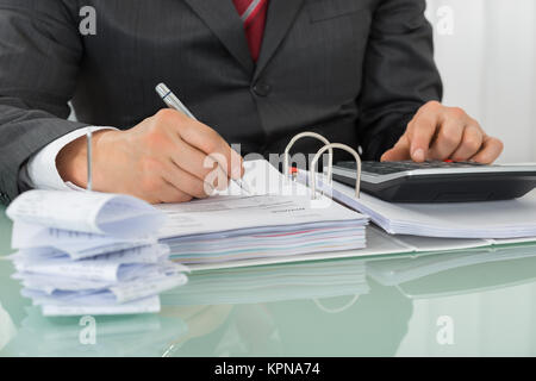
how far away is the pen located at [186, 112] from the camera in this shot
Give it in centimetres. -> 72.1 cm
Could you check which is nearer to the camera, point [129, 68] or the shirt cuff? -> the shirt cuff
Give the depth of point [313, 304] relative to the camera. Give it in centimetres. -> 51.4 cm
